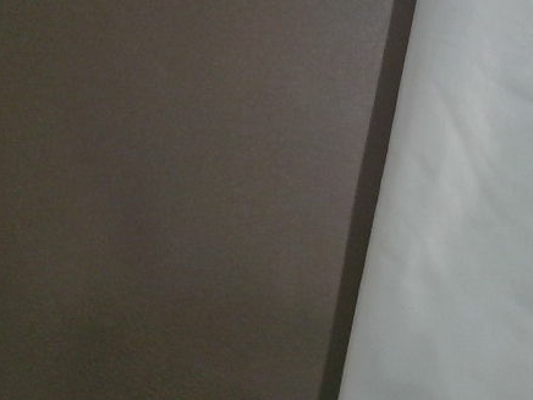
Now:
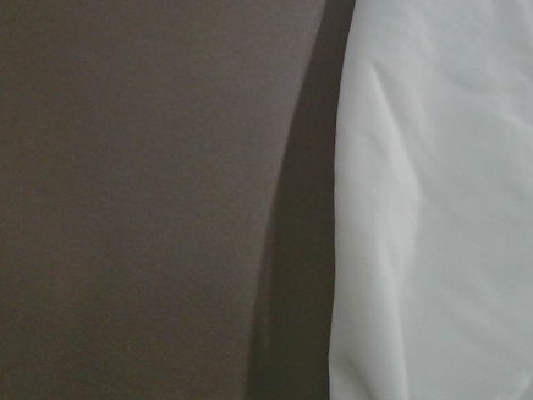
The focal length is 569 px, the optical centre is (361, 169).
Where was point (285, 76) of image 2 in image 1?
[353, 95]
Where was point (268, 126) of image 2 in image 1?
[338, 145]
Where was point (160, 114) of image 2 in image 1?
[237, 137]
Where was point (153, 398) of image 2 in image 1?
out of view
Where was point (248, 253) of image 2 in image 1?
[324, 273]
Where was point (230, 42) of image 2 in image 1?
[300, 62]
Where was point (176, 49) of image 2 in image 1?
[249, 72]
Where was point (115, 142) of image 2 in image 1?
[195, 166]
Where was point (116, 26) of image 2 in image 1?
[193, 51]
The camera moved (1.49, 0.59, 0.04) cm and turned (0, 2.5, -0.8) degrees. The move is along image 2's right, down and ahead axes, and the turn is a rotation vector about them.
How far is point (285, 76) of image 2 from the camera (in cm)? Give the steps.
Match in image 1: (353, 95)
Lens distortion: small
Corrected for the turn = (353, 95) rotated by (0, -2.5, 0.8) degrees = (329, 95)
Disparity in x = 329 - 285 = 44 px
Pixels from centre = 329 - 361 = -32 px
Depth = (focal length × move right - pixels from centre × move ahead) / disparity = (569 × 1.49 - (-32) × 0.04) / 44 = (847.81 - (-1.28)) / 44 = 849.09 / 44 = 19.3 cm
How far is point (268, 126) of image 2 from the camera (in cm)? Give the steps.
Match in image 1: (338, 145)
Lens distortion: small
Corrected for the turn = (338, 145) rotated by (0, -2.5, 0.8) degrees = (313, 144)
Disparity in x = 313 - 268 = 45 px
Pixels from centre = 313 - 361 = -48 px
Depth = (focal length × move right - pixels from centre × move ahead) / disparity = (569 × 1.49 - (-48) × 0.04) / 45 = (847.81 - (-1.92)) / 45 = 849.73 / 45 = 18.9 cm
